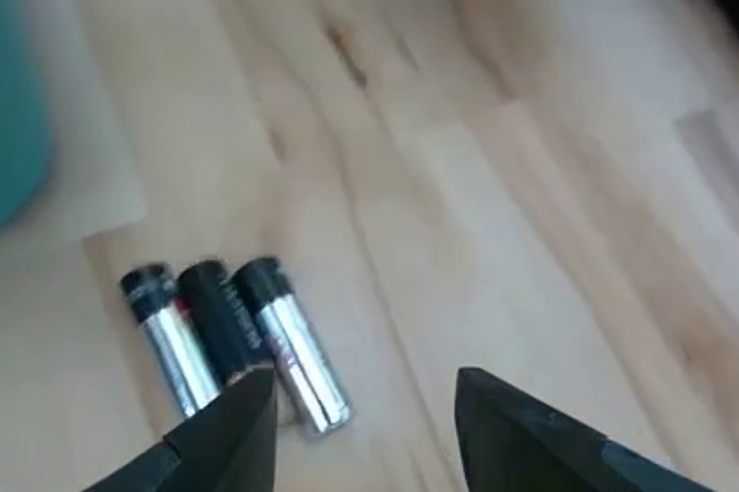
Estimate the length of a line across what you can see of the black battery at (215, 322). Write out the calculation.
Physical size ≈ 1.4 cm
Edges: (197, 331), (245, 309)
Apparent size = √((245 − 197)² + (331 − 309)²) = 53 px
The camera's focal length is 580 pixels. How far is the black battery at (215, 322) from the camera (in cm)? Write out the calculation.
Distance from the camera = focal length × physical size / apparent size = 580 × 1.4 / 53 = 15.3 cm
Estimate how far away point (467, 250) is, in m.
0.18
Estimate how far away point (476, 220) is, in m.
0.18
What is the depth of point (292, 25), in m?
0.20
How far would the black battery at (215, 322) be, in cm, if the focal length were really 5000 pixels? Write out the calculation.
Distance from the camera = focal length × physical size / apparent size = 5000 × 1.4 / 53 = 132.1 cm
